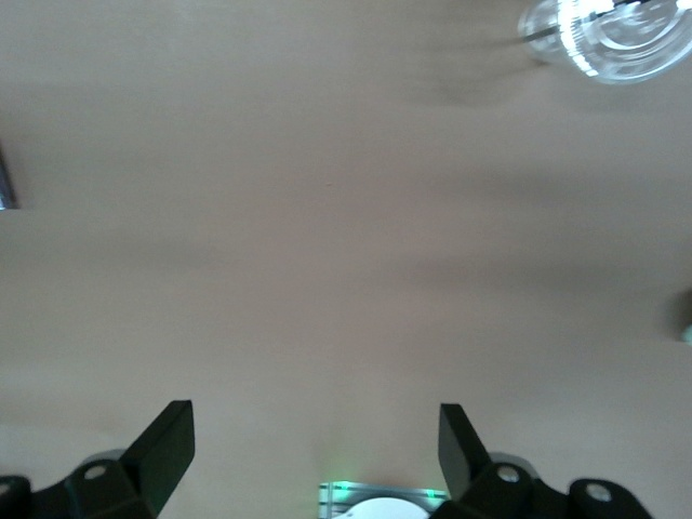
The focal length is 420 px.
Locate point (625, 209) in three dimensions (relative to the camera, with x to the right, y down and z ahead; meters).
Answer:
(0.302, -0.057, 0.453)

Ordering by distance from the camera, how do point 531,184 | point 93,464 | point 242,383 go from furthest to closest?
point 242,383, point 531,184, point 93,464

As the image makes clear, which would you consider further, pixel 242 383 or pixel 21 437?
pixel 21 437

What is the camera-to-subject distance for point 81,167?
1.536ft

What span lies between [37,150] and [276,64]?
29.0cm

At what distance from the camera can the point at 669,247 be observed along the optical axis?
466mm

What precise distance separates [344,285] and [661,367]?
41.9cm

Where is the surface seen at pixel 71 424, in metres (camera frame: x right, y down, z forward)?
(-0.421, 0.248, 0.630)

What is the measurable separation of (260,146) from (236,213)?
8.3 centimetres

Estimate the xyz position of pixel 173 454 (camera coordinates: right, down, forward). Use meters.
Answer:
(-0.056, 0.062, 0.132)

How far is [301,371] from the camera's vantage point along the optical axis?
1.850 ft

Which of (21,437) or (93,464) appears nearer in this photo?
(93,464)

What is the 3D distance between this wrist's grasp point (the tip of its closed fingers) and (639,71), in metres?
0.30

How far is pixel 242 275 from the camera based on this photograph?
511mm

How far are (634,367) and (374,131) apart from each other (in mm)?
445

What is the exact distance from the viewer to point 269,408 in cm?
59.4

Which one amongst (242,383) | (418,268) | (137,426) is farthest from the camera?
(137,426)

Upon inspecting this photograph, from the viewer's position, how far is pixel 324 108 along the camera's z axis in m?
0.43

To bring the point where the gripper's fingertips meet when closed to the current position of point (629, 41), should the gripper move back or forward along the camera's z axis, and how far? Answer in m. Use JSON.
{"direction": "forward", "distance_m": 0.110}

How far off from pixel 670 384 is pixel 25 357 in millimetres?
876

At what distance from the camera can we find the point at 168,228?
49.2cm

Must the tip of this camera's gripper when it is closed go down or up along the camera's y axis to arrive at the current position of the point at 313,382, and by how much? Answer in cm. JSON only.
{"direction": "down", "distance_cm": 10.5}

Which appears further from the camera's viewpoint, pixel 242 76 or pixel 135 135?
pixel 135 135

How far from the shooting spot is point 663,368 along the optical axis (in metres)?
0.53

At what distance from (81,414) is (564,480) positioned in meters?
0.73

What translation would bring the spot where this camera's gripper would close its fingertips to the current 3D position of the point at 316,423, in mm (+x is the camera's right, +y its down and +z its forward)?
(-36, 173, 437)

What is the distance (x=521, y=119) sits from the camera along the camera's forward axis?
42.3 centimetres
